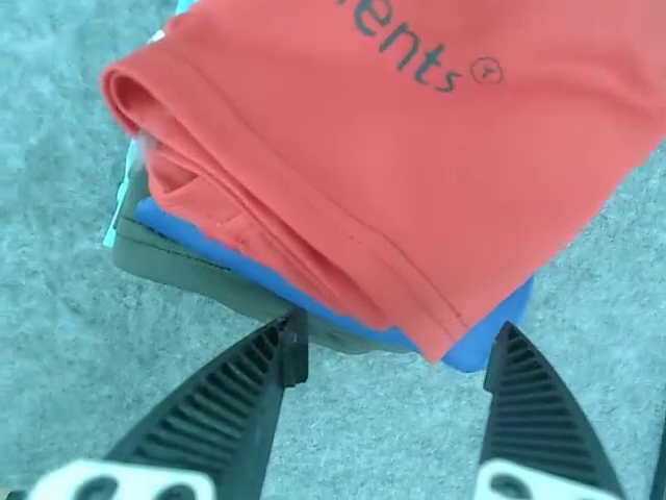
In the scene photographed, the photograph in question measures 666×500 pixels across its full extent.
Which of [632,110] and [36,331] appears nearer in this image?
[632,110]

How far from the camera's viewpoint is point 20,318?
0.652ft

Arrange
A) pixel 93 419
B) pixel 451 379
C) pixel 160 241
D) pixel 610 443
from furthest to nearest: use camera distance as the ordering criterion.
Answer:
1. pixel 610 443
2. pixel 451 379
3. pixel 93 419
4. pixel 160 241

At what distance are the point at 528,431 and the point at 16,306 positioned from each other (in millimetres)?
204

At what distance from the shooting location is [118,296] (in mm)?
208

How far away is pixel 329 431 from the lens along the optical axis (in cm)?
24.9

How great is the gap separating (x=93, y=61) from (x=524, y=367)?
0.19 meters

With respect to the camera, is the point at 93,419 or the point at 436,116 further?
the point at 93,419

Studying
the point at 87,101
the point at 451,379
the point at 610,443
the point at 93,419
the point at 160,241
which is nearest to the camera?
the point at 160,241

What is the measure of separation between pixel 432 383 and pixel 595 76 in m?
0.18

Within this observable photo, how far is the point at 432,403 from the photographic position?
264mm

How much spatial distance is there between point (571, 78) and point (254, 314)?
0.14 m

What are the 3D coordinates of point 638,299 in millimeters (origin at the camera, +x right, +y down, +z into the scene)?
(183, 30, 291)

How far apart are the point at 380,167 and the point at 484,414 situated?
19.9 cm

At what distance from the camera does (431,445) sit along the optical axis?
269mm

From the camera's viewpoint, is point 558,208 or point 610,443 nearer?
point 558,208

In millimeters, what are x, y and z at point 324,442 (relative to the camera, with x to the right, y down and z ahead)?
(-10, 101, 249)

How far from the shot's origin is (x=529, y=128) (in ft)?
0.46

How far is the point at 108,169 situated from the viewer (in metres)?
0.20

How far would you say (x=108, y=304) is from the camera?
0.21 m

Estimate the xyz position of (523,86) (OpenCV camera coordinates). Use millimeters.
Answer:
(54, -49, 140)

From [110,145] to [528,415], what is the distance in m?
0.19

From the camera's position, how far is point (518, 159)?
140 mm
